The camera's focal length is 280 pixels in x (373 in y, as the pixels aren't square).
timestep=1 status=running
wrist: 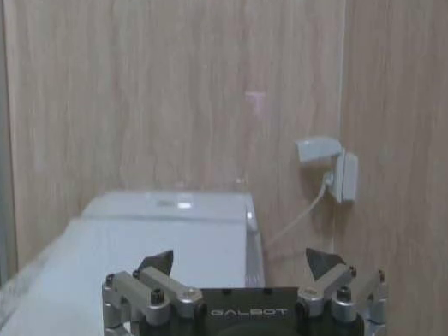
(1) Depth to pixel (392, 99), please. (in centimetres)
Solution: 55.8
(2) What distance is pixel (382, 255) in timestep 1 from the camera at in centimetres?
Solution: 57.7
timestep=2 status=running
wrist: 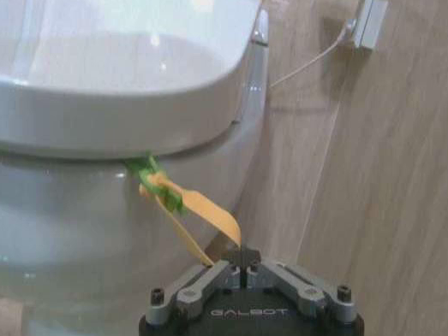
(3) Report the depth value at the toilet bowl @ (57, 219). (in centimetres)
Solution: 22.0
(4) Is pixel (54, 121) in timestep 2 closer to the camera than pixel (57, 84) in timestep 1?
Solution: yes
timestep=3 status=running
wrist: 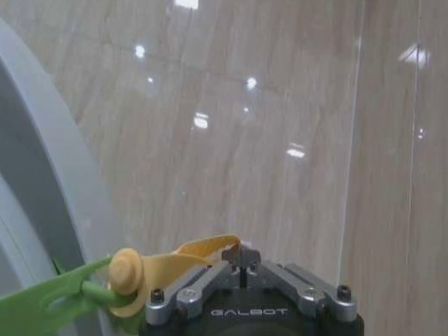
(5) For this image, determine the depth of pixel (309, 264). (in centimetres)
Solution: 66.7
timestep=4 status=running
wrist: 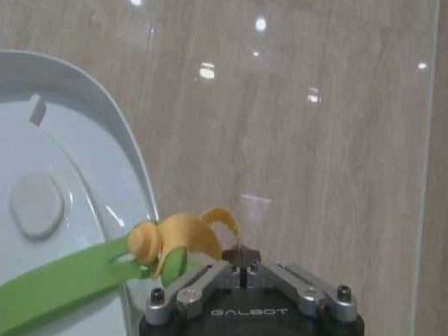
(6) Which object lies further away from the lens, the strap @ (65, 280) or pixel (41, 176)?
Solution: pixel (41, 176)
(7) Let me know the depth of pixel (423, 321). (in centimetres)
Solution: 40.1
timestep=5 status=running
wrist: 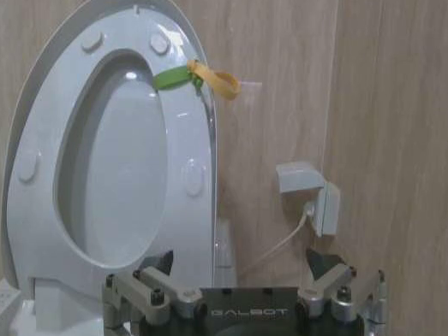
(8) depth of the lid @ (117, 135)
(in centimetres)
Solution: 56.0
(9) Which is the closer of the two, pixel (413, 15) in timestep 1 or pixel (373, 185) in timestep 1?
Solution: pixel (413, 15) in timestep 1
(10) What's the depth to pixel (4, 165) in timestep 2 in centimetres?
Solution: 19.7
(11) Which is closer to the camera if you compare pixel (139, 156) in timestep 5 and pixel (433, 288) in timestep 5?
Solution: pixel (433, 288) in timestep 5
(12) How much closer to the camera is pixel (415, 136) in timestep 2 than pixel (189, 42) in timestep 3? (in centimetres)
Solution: 30.6
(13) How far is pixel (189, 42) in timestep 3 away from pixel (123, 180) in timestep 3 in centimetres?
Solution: 32.4
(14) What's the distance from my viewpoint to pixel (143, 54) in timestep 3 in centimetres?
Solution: 74.2
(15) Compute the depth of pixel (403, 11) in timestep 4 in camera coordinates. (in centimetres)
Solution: 45.6
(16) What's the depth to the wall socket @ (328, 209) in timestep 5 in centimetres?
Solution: 68.0
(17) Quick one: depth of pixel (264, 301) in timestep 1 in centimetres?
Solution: 13.2
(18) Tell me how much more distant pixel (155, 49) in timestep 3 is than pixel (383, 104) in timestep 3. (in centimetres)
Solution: 14.4
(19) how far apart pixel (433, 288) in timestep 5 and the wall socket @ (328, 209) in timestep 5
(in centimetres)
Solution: 32.8
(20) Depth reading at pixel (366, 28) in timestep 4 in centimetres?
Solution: 45.5
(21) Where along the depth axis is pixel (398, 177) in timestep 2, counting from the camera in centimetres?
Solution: 46.4
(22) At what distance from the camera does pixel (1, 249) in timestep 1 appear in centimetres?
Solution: 92.9
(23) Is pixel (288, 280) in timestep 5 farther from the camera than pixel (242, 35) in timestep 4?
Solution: yes
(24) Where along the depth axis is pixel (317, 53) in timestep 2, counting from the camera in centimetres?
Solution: 83.6
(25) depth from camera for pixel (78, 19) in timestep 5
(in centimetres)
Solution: 54.9
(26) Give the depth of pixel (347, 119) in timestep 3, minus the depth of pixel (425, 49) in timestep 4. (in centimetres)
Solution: 27.9
